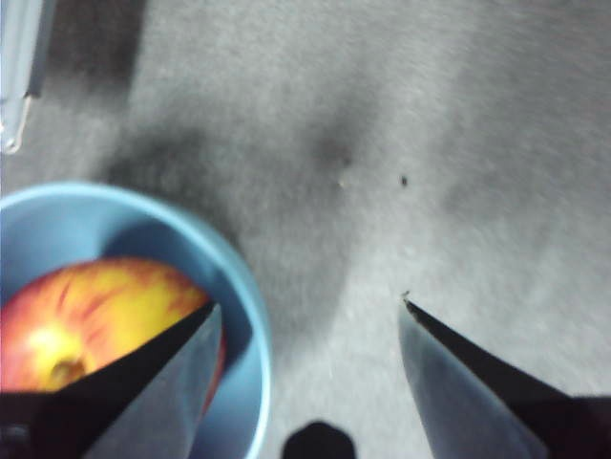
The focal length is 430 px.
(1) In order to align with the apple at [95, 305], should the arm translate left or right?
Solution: It's left for the apple at [95, 305].
